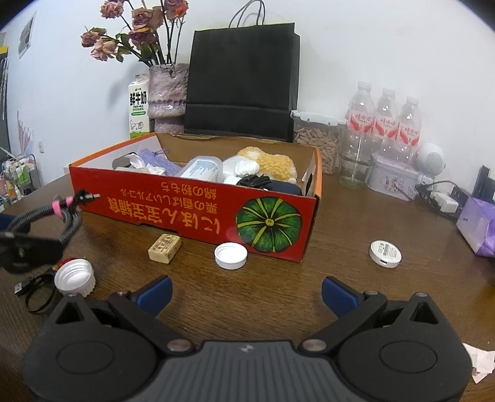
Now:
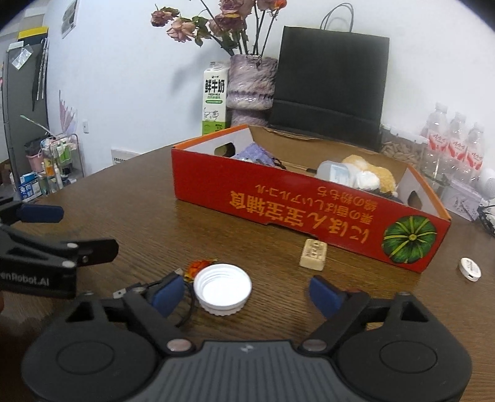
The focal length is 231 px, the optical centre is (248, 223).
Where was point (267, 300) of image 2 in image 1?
[110, 289]
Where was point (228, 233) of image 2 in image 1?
[105, 234]
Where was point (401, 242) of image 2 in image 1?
[259, 229]
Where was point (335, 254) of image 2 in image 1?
[193, 247]
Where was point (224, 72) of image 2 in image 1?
[146, 83]
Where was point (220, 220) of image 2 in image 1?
[103, 224]
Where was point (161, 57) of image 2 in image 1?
[99, 74]
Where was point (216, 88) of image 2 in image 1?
[139, 100]
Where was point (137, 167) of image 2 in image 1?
[64, 184]
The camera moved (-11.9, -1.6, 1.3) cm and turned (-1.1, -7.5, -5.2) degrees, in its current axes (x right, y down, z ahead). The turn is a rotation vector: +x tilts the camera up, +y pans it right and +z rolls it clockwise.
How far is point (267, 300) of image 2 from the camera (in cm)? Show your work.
Same point in image 1: (110, 289)
Lens distortion: too large to triangulate
Depth by eye ≈ 17.5 cm
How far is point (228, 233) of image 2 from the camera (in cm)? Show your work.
Same point in image 1: (105, 234)
Lens distortion: too large to triangulate
Depth by eye ≈ 24.7 cm
